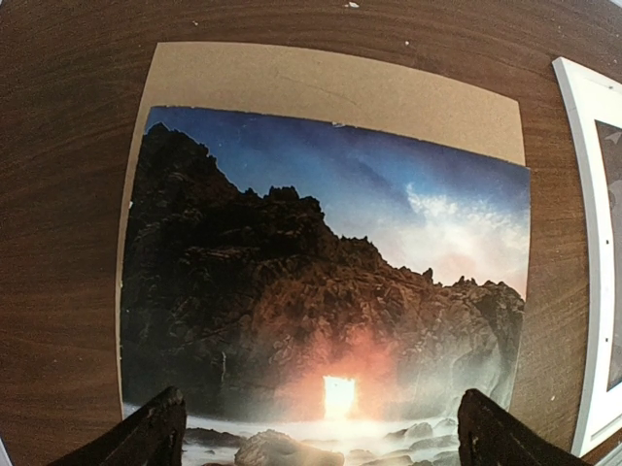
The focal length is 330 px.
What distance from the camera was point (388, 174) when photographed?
0.214 meters

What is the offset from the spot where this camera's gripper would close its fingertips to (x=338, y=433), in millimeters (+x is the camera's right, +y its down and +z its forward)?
(12, 79, 107)

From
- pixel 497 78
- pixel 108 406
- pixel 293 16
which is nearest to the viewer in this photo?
pixel 108 406

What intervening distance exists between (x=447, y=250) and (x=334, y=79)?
0.145m

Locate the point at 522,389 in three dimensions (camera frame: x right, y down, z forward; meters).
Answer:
(0.176, 0.128, 0.227)

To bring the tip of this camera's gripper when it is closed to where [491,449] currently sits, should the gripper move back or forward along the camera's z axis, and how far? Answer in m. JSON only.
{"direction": "back", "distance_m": 0.022}

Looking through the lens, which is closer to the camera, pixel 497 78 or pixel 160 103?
pixel 160 103

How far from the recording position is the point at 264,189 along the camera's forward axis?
0.659ft

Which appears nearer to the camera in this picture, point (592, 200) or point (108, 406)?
point (108, 406)

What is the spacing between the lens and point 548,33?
0.848 ft

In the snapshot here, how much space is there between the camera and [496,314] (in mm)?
222

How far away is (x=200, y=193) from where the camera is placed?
19.4 centimetres

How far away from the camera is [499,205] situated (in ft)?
0.744

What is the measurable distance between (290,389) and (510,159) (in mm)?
243

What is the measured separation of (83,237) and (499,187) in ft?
1.004

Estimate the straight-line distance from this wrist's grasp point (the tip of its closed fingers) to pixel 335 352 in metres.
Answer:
0.112

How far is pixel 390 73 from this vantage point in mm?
219

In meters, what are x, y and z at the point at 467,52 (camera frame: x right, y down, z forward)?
(0.131, -0.167, 0.234)

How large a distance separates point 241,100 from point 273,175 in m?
0.058

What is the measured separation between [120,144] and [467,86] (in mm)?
268

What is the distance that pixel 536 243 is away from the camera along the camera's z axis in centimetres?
23.5

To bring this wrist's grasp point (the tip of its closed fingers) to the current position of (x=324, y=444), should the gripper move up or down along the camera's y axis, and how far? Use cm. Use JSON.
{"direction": "down", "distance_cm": 8.7}

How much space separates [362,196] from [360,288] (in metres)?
0.060

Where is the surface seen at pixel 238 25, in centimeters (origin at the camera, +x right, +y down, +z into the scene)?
(-6.0, -16.3, 20.4)

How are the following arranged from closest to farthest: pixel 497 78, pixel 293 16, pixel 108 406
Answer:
pixel 108 406
pixel 293 16
pixel 497 78

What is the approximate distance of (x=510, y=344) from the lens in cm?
22.2

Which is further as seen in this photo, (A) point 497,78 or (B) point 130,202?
(A) point 497,78
